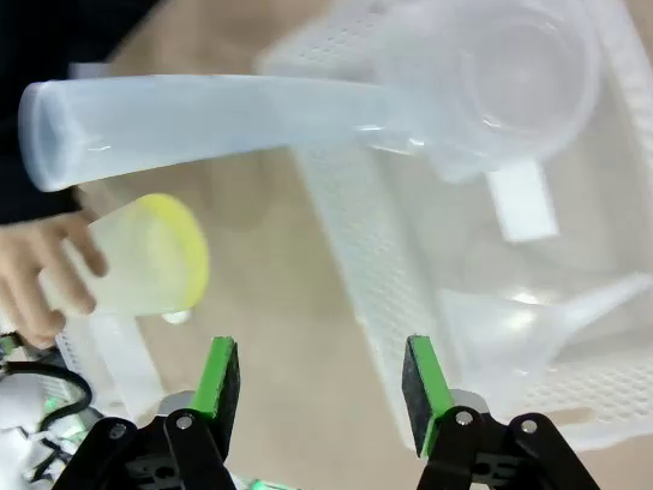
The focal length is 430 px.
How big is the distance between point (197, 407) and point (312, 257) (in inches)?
11.20

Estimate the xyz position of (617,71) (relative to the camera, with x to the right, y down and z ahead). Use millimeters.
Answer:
(184, -108, 213)

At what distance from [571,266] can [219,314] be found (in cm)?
37.2

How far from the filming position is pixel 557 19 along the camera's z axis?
0.732ft

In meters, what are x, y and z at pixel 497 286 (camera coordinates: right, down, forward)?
(0.126, 0.031, 0.301)

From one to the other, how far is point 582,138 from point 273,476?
54.4 centimetres

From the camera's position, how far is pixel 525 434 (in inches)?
3.49

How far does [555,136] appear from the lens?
0.249 metres

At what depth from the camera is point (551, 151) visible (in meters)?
0.254

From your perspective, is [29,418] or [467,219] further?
[29,418]

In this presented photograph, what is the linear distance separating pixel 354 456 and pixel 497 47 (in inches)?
16.32

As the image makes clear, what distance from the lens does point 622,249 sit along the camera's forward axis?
24.3 cm

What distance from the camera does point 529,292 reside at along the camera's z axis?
0.288m

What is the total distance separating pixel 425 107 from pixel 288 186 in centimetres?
14.3

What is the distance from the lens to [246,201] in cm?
41.0

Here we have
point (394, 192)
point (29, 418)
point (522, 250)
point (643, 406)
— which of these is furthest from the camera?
point (29, 418)

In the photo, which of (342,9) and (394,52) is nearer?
(342,9)

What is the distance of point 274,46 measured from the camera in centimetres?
34.0

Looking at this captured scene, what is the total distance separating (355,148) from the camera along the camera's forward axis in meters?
0.311

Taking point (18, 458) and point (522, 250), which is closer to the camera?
point (522, 250)

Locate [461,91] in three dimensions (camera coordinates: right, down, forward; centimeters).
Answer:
(9.3, -10.4, 27.5)

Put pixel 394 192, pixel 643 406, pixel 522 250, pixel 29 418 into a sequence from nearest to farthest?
pixel 643 406
pixel 522 250
pixel 394 192
pixel 29 418

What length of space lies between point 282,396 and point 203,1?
0.429m
